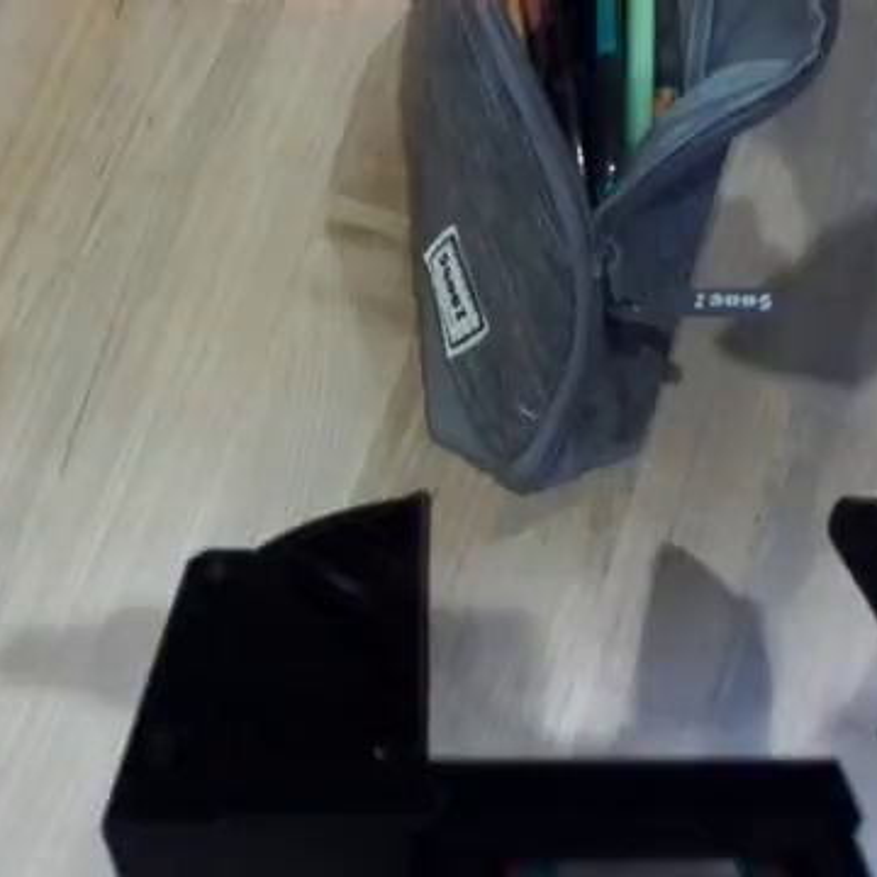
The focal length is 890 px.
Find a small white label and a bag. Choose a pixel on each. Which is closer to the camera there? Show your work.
Small white label: pixel (456, 295), depth ≈ 27.7 cm
Bag: pixel (563, 269), depth ≈ 24.6 cm
Depths: 24.6 < 27.7
Closer: bag
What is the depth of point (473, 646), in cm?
29.4
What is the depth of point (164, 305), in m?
0.306
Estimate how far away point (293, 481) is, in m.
0.298
